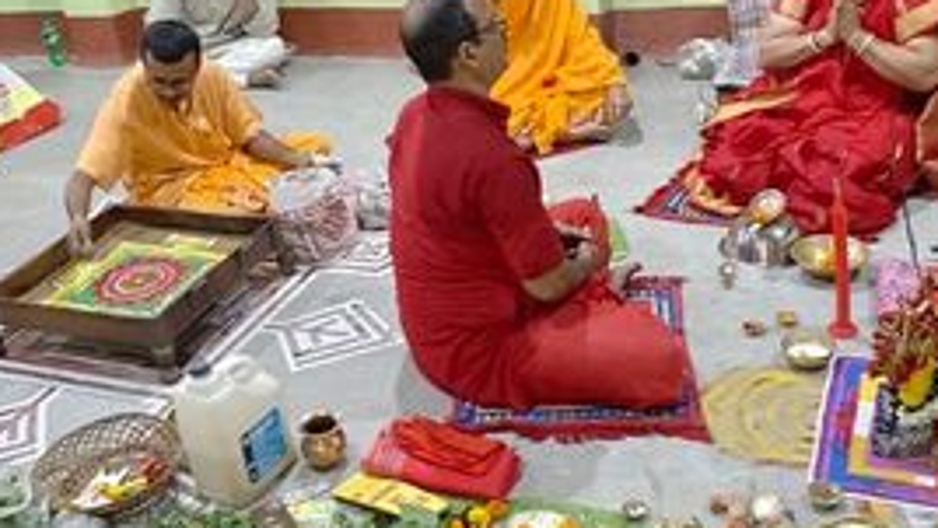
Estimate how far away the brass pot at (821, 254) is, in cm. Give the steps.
Edges: (792, 257), (869, 257)
Actual size ~ 28.7 cm
Size in pixels = 869 - 792 = 77 px
Focal length ~ 1030 px
Depth = focal length * actual size / size in pixels = 1030 * 28.7 / 77 = 383.9 cm
